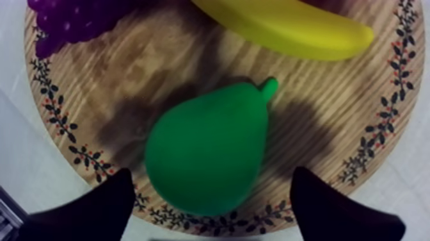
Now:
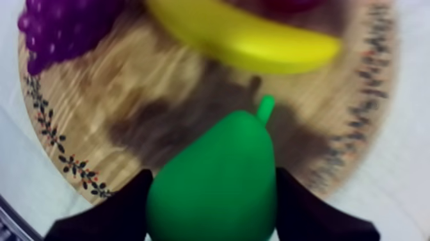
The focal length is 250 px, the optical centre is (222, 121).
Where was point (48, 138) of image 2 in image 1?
[57, 127]
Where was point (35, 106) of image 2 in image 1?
[43, 91]
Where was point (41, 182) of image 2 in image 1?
[48, 175]
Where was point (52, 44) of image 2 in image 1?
[66, 23]
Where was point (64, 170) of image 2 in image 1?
[75, 162]
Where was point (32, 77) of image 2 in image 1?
[40, 60]
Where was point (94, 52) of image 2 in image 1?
[112, 33]
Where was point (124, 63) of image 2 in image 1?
[147, 44]
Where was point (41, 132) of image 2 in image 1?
[49, 120]
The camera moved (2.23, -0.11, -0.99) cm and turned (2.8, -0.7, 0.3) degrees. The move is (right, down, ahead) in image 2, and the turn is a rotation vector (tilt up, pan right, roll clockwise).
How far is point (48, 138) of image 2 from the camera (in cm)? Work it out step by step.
Same point in image 1: (57, 127)
Lens distortion: too large to triangulate
Depth ~ 17.5 cm
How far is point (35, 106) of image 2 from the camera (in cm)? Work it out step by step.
Same point in image 1: (43, 91)
Lens distortion: too large to triangulate
Depth ~ 16.8 cm
